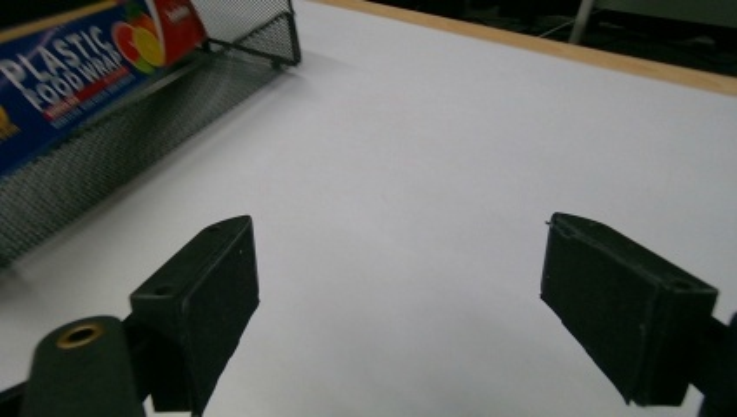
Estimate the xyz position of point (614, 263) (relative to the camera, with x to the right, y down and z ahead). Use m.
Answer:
(0.049, 0.011, 0.074)

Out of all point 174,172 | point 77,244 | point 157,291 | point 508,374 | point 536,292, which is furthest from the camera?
point 174,172

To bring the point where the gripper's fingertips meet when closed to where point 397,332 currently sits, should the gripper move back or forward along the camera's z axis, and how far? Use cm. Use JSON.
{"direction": "forward", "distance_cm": 8.4}

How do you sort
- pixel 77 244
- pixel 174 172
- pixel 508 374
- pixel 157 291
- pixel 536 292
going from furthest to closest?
pixel 174 172
pixel 77 244
pixel 536 292
pixel 508 374
pixel 157 291

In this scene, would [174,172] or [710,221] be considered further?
[174,172]

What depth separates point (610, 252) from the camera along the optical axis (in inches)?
2.96

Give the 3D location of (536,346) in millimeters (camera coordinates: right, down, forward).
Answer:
(84, 69, 187)

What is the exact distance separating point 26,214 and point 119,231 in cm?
4.7

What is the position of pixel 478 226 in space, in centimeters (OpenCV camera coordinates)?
(6.9, 1.2, 23.6)

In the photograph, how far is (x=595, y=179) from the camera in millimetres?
256

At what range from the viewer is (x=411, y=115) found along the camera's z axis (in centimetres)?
31.8

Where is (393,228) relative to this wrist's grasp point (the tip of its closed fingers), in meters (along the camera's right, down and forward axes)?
(0.008, 0.006, 0.128)

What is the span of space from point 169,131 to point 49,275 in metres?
0.122

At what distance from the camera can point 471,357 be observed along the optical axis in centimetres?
18.6

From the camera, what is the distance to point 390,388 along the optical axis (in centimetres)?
17.9

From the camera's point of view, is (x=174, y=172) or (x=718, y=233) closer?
(x=718, y=233)

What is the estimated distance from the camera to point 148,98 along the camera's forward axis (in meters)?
0.259

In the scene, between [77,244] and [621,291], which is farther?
[77,244]

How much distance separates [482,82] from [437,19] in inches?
5.84

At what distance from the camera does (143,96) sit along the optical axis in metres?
0.256

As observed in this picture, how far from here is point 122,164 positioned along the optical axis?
26.3 cm

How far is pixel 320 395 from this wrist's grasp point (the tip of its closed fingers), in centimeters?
10.9

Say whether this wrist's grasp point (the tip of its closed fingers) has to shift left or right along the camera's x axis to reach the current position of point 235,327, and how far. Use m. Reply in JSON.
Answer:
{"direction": "left", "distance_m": 0.038}

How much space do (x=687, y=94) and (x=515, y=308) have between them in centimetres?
26.1

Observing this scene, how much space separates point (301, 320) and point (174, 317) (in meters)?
0.147

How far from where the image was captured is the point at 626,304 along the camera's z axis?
0.071 m
